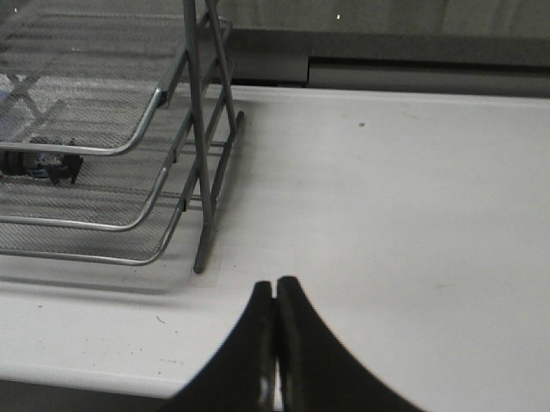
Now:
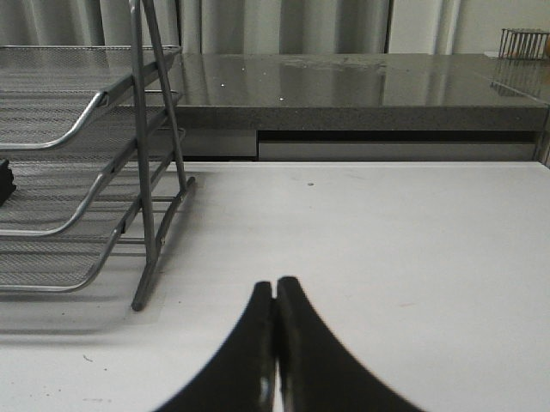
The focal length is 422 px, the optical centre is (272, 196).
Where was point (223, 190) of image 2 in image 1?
[271, 129]
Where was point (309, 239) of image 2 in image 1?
[357, 199]
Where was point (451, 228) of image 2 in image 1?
[503, 193]
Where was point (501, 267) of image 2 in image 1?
[545, 246]
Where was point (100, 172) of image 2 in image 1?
[163, 166]
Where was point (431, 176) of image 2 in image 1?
[493, 118]
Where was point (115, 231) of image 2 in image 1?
[177, 210]
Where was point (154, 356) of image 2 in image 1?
[216, 322]
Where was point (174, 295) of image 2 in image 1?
[229, 258]
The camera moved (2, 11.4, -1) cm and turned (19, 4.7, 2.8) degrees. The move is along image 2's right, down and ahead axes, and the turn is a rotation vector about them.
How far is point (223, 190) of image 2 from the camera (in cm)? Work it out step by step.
In image 1: (271, 129)
Lens distortion: small
Corrected for the turn = (271, 129) rotated by (-19, -4.7, -2.8) degrees = (236, 271)
Disparity in y = 271 - 190 = 81 px
Pixels from centre = 271 - 196 = 75 px
Depth = (focal length * move down - pixels from centre * move ahead) / disparity = (422 * 11.4 - 75 * (-1)) / 81 = (4810.8 - (-75)) / 81 = 4885.8 / 81 = 60.3 cm
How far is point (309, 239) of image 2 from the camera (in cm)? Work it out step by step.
In image 1: (357, 199)
Lens distortion: small
Corrected for the turn = (357, 199) rotated by (-19, -4.7, -2.8) degrees = (329, 340)
Disparity in y = 340 - 239 = 101 px
Pixels from centre = 340 - 196 = 144 px
Depth = (focal length * move down - pixels from centre * move ahead) / disparity = (422 * 11.4 - 144 * (-1)) / 101 = (4810.8 - (-144)) / 101 = 4954.8 / 101 = 49.1 cm
